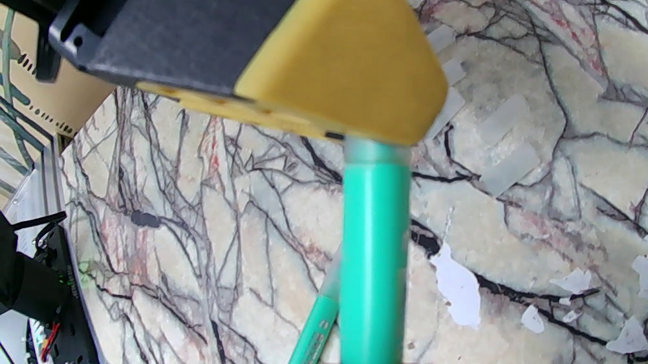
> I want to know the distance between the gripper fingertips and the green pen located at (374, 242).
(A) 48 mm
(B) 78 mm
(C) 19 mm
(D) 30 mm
(D) 30 mm
